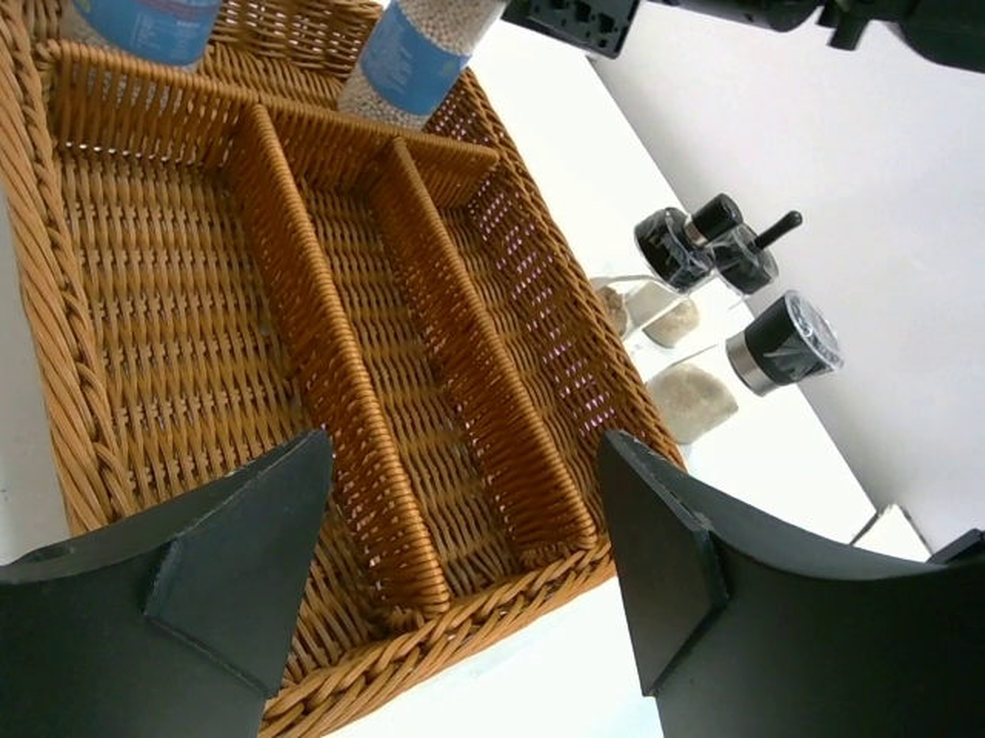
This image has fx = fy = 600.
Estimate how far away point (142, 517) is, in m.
0.090
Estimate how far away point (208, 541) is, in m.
0.085
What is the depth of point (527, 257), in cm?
40.5
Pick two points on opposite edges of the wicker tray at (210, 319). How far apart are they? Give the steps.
Physical size ≈ 27.7 cm
Opposite edges: (146, 65), (466, 656)
Size in pixels = √((466 − 146)² + (656 − 65)²) = 672 px
